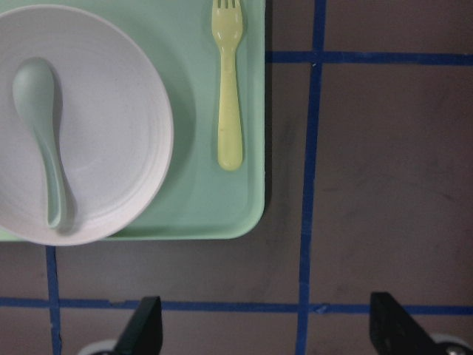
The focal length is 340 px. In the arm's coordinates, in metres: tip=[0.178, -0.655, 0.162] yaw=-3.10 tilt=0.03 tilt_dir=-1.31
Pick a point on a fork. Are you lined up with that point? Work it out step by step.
Fork: pixel (230, 89)
Spot straight below the gripper: (253, 227)
Offset right in the picture: about -0.018 m
Offset up in the picture: about 0.124 m
Picture right, in the arm's axes = (cos(yaw), sin(yaw)) = (cos(-3.10), sin(-3.10)) = (-0.999, -0.042)
Picture up, in the arm's axes = (-sin(yaw), cos(yaw)) = (0.042, -0.999)
Move = offset right * picture right + offset up * picture up = -0.018 * (-0.999, -0.042) + 0.124 * (0.042, -0.999) = (0.023, -0.123) m
Goal = tip + move = (0.178, -0.655) + (0.023, -0.123) = (0.201, -0.778) m
Distance to move = sqrt(0.023^2 + (-0.123)^2) = 0.125 m
Lined up (within 0.02 m)? 0.125 >= 0.02, so no
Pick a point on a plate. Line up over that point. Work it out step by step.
Plate: pixel (111, 126)
Spot straight below the gripper: (253, 227)
Offset right in the picture: about -0.125 m
Offset up in the picture: about 0.095 m
Picture right, in the arm's axes = (cos(yaw), sin(yaw)) = (cos(-3.10), sin(-3.10)) = (-0.999, -0.042)
Picture up, in the arm's axes = (-sin(yaw), cos(yaw)) = (0.042, -0.999)
Move = offset right * picture right + offset up * picture up = -0.125 * (-0.999, -0.042) + 0.095 * (0.042, -0.999) = (0.129, -0.090) m
Goal = tip + move = (0.178, -0.655) + (0.129, -0.090) = (0.307, -0.745) m
Distance to move = sqrt(0.129^2 + (-0.090)^2) = 0.157 m
Lined up already (within 0.02 m)? 0.157 >= 0.02, so no
